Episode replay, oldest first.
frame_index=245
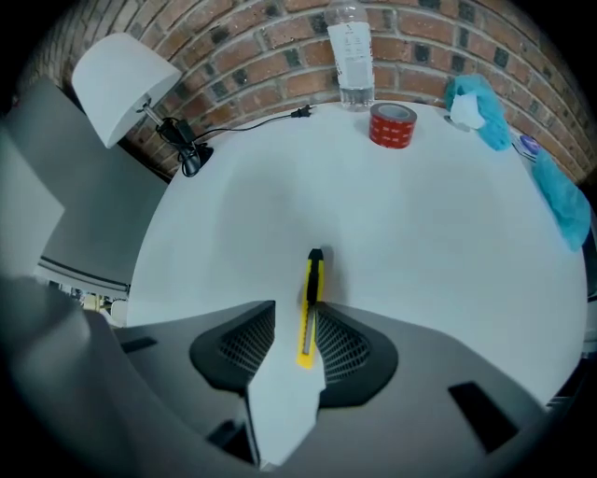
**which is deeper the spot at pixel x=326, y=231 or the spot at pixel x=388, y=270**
the spot at pixel x=326, y=231

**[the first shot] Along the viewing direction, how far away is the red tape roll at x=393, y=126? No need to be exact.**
about 5 inches

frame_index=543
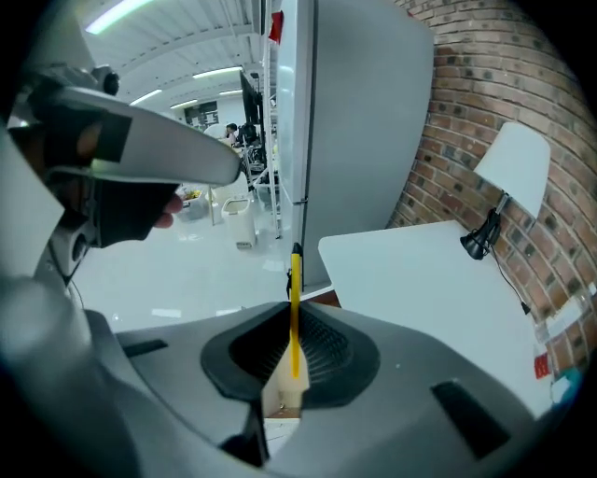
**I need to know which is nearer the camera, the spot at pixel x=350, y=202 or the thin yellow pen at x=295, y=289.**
the thin yellow pen at x=295, y=289

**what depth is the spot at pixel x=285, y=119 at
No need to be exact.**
about 17 inches

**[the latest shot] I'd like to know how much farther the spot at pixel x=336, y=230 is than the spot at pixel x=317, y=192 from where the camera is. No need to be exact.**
about 6 inches

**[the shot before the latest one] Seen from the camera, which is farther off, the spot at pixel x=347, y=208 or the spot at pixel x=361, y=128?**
the spot at pixel x=361, y=128

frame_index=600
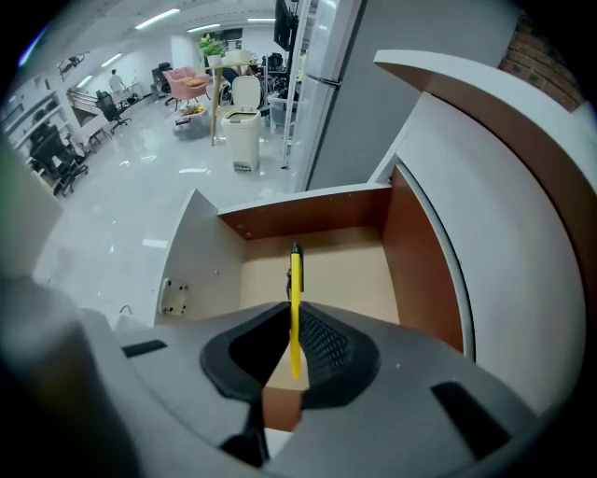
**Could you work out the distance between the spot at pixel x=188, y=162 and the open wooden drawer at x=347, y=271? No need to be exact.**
about 60 inches

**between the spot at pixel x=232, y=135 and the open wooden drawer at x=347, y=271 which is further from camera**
the spot at pixel x=232, y=135

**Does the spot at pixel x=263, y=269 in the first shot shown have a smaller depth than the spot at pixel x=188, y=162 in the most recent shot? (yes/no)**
yes

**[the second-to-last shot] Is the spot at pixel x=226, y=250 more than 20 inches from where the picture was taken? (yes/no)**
yes

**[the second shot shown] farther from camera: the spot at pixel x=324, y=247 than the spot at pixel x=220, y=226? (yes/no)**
no

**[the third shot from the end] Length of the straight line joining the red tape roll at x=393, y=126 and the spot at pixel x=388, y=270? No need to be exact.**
about 6 inches

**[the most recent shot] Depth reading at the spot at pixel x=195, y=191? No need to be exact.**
about 7 inches

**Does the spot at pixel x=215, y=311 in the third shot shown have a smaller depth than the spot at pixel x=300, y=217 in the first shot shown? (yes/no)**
no

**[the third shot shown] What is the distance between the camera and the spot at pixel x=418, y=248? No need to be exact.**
about 5 inches

